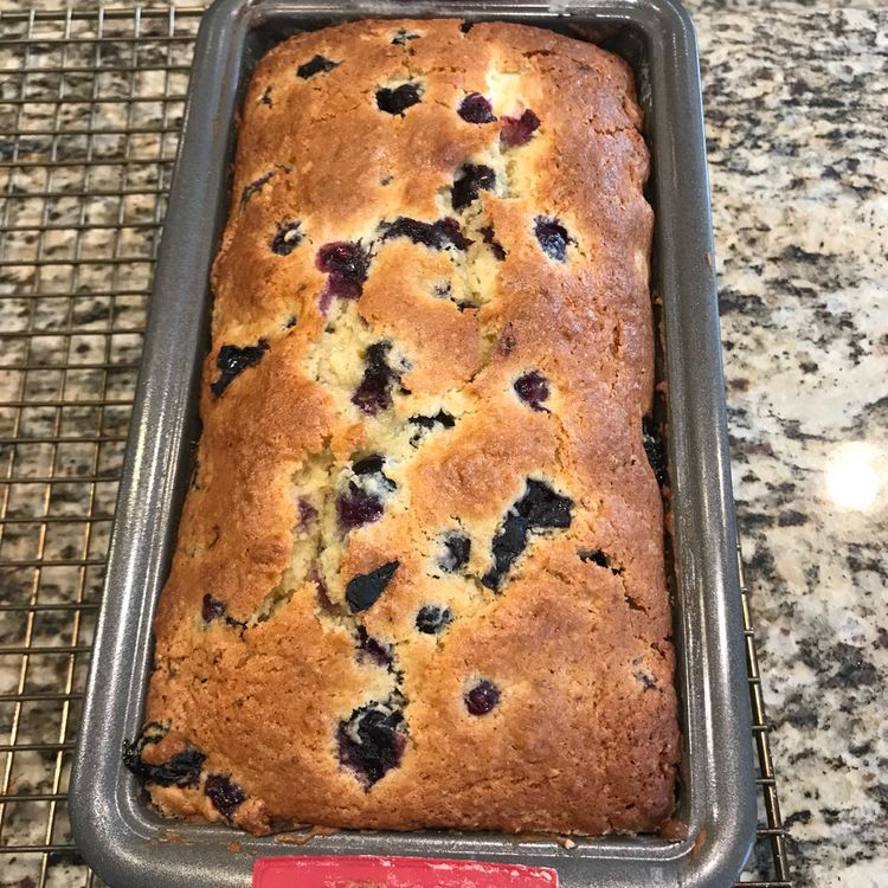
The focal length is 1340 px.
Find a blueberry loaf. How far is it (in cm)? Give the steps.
Pixel: (426, 452)
Edge pixels: (397, 825), (456, 20)
Span in pixels = √((456 - 397)² + (825 - 20)²) = 807 px
Real span ≈ 20.2 cm
Depth = focal length · real span / span in pixels = 1340 · 20.2 / 807 = 33.5 cm
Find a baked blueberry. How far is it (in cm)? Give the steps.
Pixel: (522, 523)
Edge pixels: (481, 581), (554, 491)
Span in pixels = √((554 - 481)² + (581 - 491)²) = 116 px
Real span ≈ 2.9 cm
Depth = focal length · real span / span in pixels = 1340 · 2.9 / 116 = 33.5 cm
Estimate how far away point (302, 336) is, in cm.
34.6
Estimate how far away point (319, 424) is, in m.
0.336
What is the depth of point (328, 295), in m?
0.350
